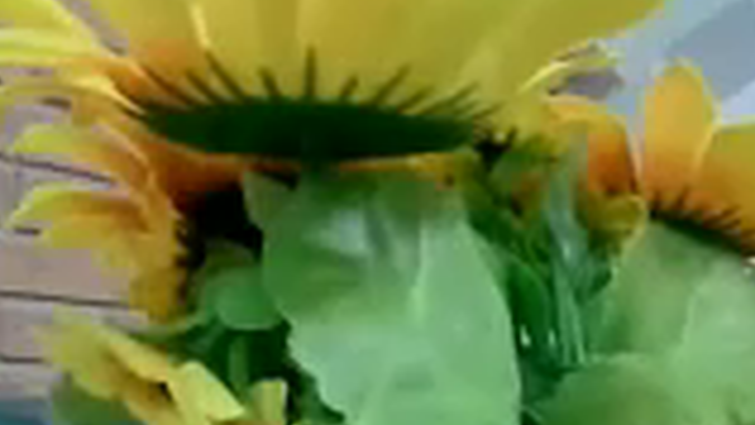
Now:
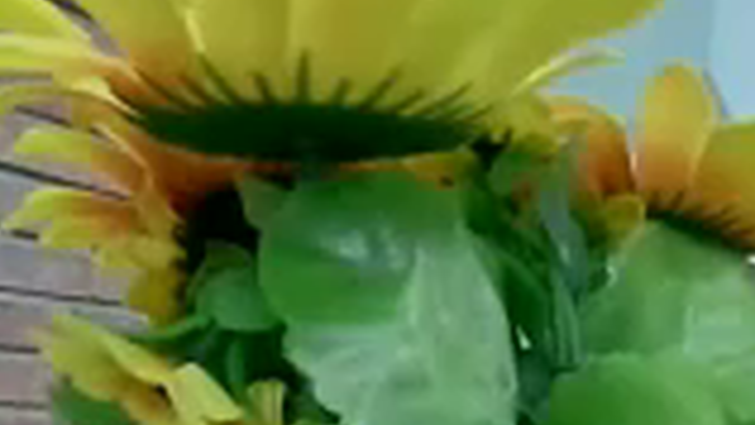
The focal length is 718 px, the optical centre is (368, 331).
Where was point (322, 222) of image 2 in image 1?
moved
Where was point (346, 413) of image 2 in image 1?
moved
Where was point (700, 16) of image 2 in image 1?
out of view
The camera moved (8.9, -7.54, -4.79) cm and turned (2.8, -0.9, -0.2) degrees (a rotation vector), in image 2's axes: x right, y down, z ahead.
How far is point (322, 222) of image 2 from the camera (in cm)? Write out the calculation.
In image 1: it moved, so can't triangulate
Estimated depth ~ 7.6 cm
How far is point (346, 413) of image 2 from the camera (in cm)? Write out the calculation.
In image 1: it moved, so can't triangulate
Estimated depth ~ 7.3 cm
